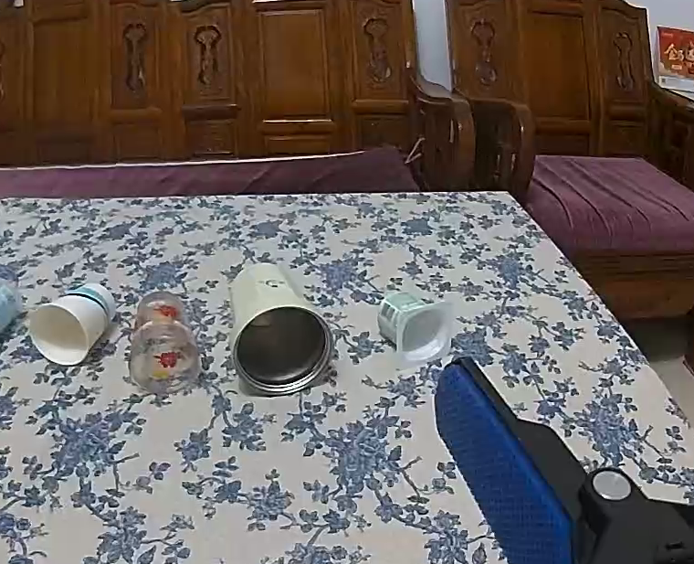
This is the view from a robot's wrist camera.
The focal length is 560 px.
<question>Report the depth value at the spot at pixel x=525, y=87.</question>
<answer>The depth is 1.554 meters.</answer>
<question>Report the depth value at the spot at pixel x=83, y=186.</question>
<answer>The depth is 1.328 meters.</answer>
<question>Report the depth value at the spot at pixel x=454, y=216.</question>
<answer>The depth is 0.894 meters.</answer>
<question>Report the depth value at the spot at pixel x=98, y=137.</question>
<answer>The depth is 1.513 meters.</answer>
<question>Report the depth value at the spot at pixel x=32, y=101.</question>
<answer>The depth is 1.472 meters.</answer>
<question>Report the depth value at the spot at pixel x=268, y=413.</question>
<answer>The depth is 0.491 meters.</answer>
